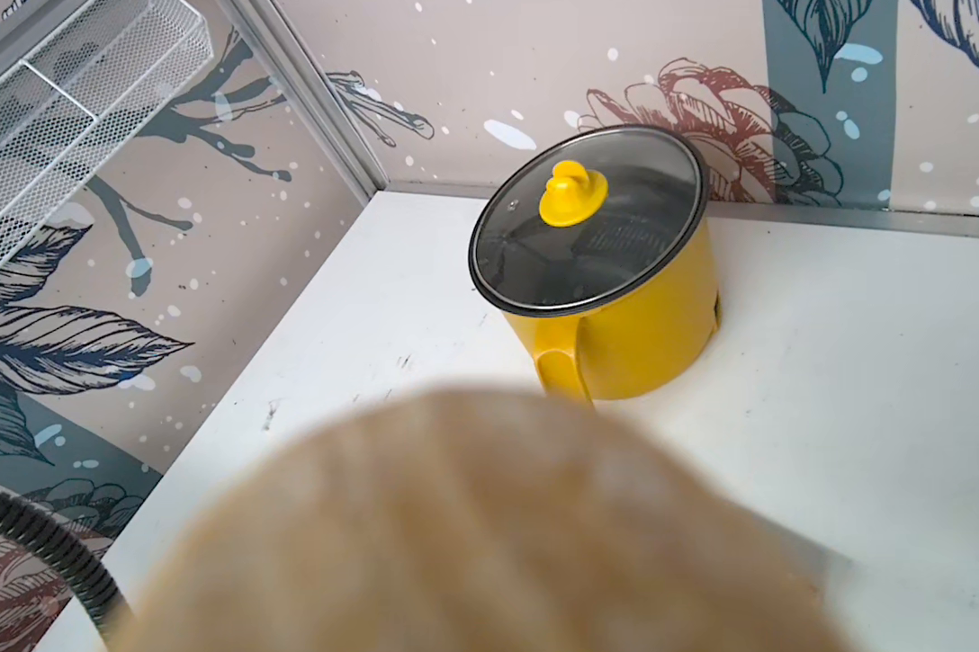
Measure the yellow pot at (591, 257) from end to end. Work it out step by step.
Physical size ≈ 19.0 cm
Edges: (578, 137), (607, 399)
Apparent size = √((607 - 578)² + (399 - 137)²) = 264 px
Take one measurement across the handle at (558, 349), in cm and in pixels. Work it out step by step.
Physical size ≈ 4.8 cm
Edges: (554, 317), (564, 396)
Apparent size = √((564 - 554)² + (396 - 317)²) = 80 px
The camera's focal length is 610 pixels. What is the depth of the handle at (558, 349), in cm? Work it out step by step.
Distance from the camera = focal length · physical size / apparent size = 610 · 4.8 / 80 = 36.6 cm
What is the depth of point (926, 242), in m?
0.439
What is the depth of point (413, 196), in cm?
78.5
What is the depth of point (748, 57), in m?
0.468
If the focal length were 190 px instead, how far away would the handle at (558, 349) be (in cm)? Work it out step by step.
Distance from the camera = focal length · physical size / apparent size = 190 · 4.8 / 80 = 11.4 cm
